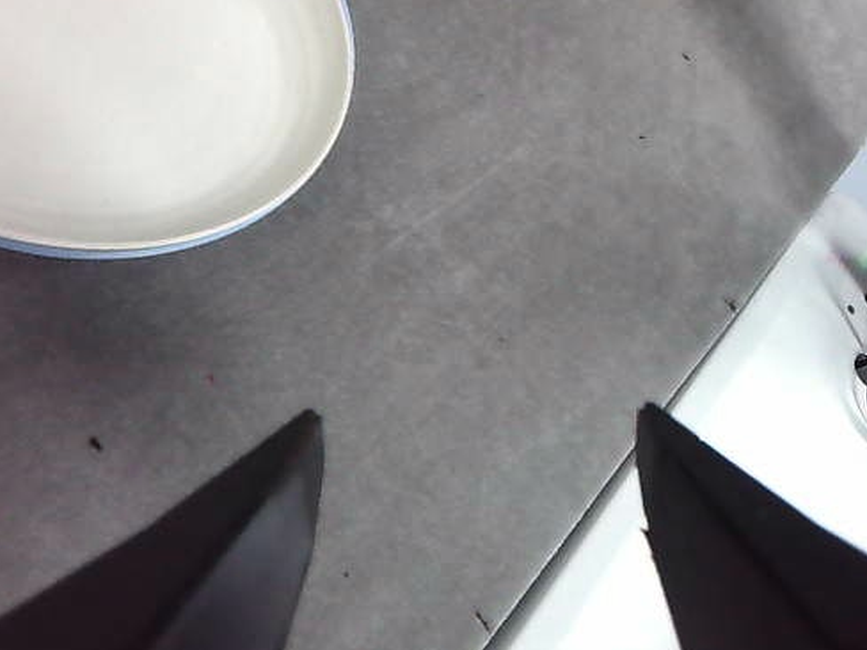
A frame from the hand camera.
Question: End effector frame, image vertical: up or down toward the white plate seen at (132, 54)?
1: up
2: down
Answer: 1

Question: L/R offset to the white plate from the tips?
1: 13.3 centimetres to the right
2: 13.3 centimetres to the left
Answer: 2

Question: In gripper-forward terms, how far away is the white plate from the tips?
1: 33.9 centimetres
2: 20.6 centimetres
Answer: 2

